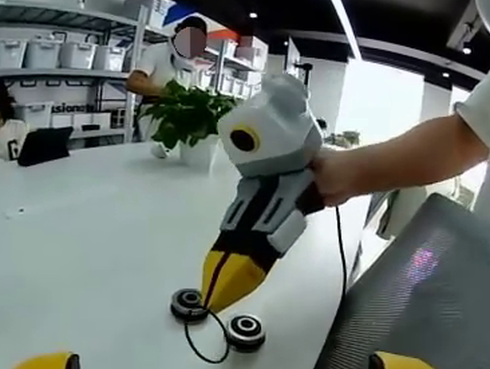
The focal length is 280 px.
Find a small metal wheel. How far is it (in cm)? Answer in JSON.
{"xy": [247, 337], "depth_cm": 26.0}
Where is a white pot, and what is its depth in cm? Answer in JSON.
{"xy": [200, 156], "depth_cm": 96.6}
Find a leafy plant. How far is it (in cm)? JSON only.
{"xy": [188, 116], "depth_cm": 88.8}
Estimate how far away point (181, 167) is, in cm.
98.2
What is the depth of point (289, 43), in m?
1.853
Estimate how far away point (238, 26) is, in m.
4.011
